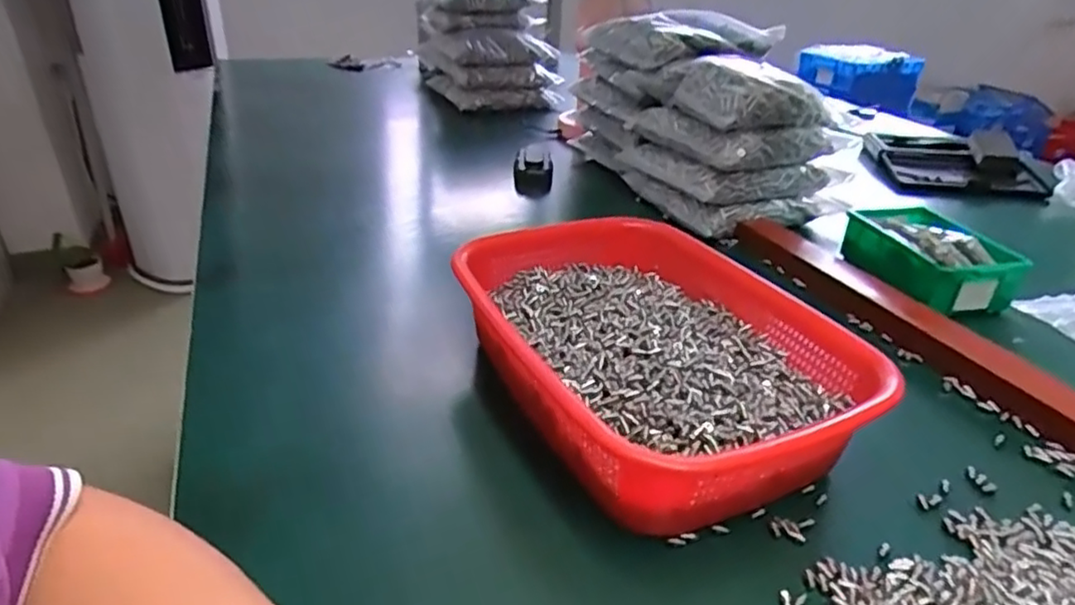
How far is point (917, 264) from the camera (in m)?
0.608
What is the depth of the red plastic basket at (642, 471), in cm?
45.4
